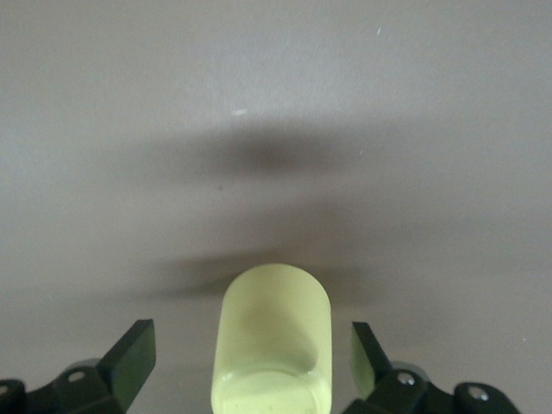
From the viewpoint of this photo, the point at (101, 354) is 24 centimetres away.
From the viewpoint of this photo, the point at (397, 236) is 22 centimetres away.
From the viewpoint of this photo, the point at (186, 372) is 24 centimetres away.
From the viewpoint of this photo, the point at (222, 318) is 19 centimetres away.
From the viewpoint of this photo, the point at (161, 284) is 23 centimetres away.
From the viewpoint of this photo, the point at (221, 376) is 15 centimetres away.
